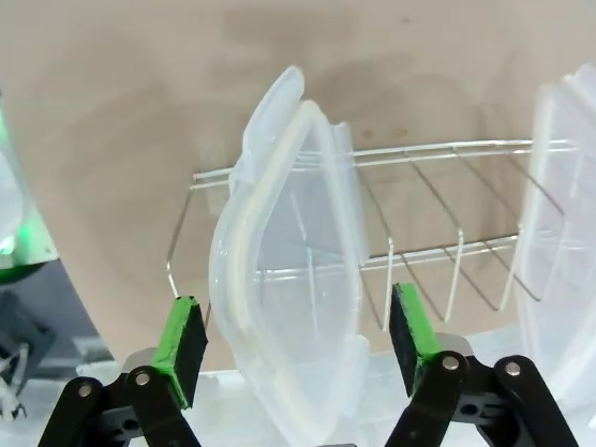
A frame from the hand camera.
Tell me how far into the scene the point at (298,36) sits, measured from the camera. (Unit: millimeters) 225 mm.
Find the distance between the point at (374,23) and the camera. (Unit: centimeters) 22.2 cm.
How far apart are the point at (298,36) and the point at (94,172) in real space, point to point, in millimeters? 173 mm.
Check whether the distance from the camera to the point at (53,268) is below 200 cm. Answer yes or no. Yes.
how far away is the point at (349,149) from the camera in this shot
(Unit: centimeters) 26.3 cm.
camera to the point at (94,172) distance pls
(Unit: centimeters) 26.0 cm.
